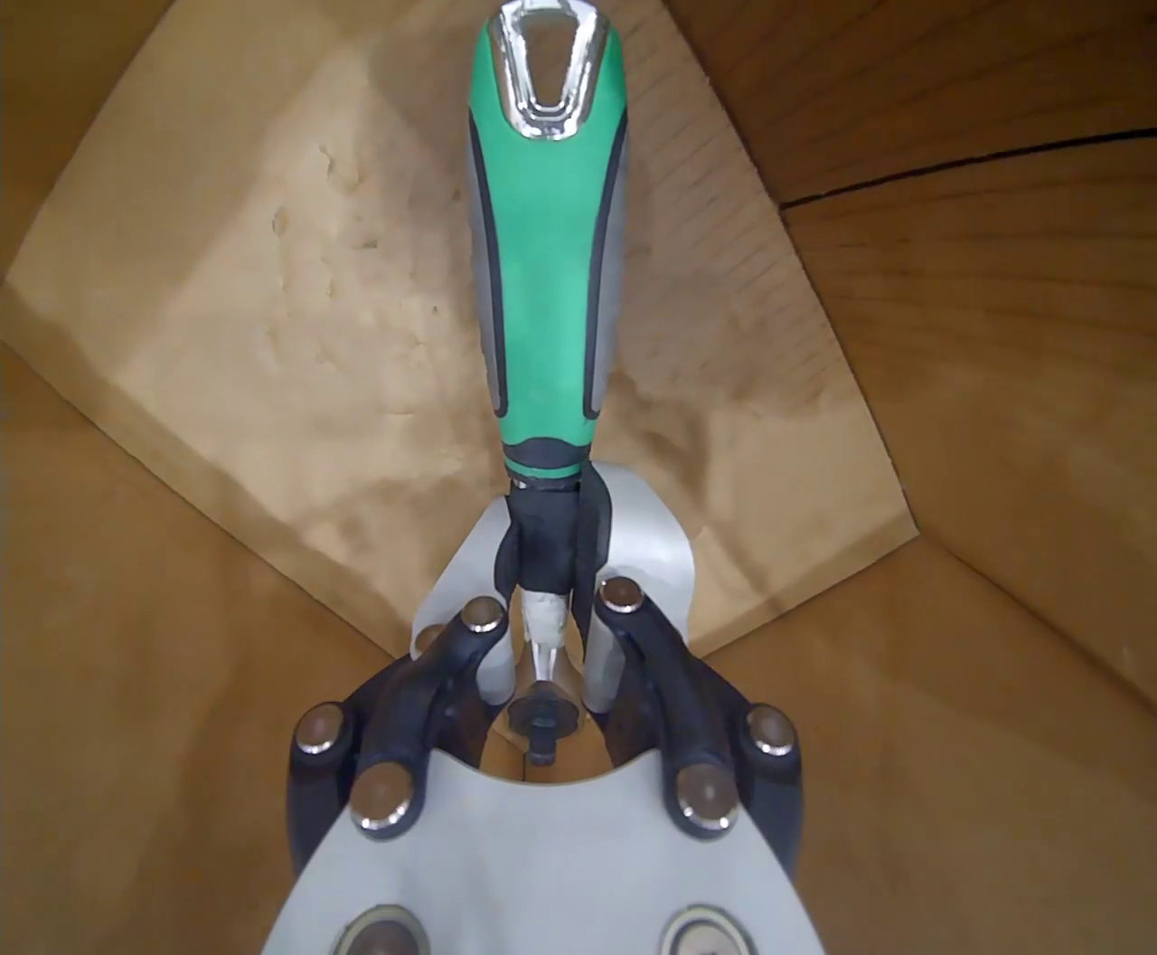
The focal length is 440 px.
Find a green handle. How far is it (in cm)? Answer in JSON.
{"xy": [548, 174], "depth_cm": 6.9}
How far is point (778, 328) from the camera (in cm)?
14.5
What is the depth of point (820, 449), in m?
0.17
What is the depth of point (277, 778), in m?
0.14
